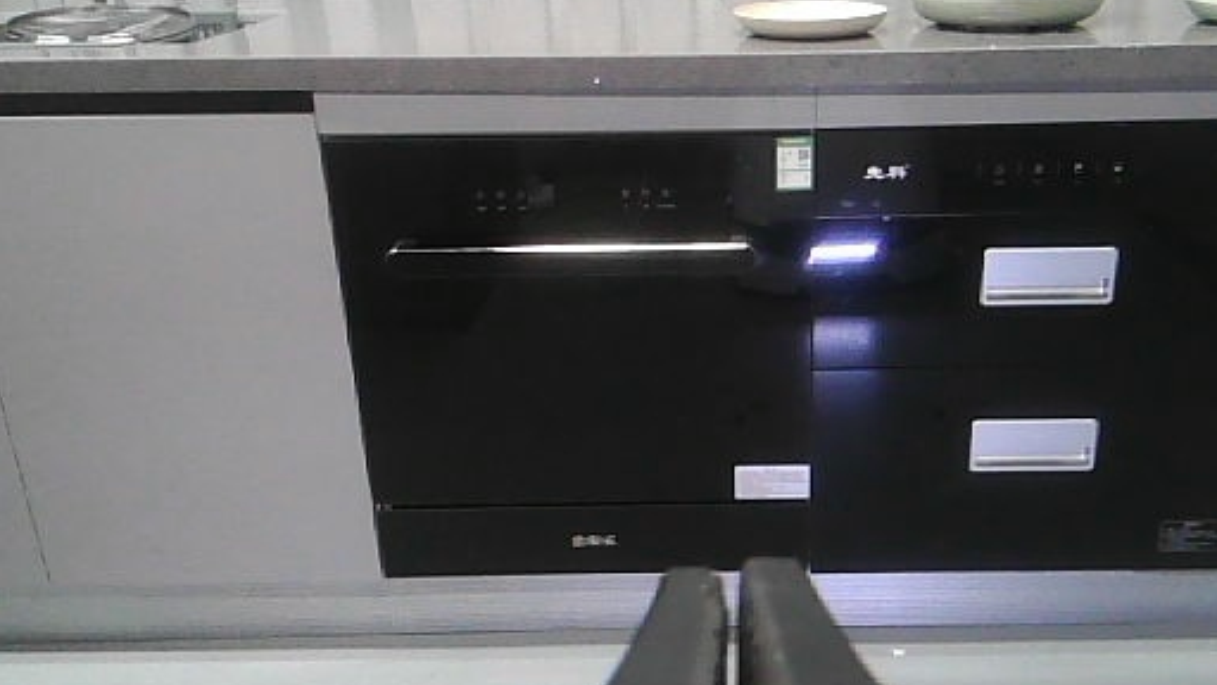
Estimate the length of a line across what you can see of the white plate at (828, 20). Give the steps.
True size ≈ 16.9 cm
Endpoints: (740, 20), (880, 20)
Size in the image = 880 − 740 = 140 px
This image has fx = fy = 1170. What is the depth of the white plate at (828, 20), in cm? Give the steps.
Depth = focal length × true size ÷ size in the image = 1170 × 16.9 ÷ 140 = 141.2 cm
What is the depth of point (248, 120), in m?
1.359
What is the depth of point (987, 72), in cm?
134.6
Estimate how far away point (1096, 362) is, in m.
1.493
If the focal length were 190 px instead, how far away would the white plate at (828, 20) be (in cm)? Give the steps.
Depth = focal length × true size ÷ size in the image = 190 × 16.9 ÷ 140 = 22.9 cm
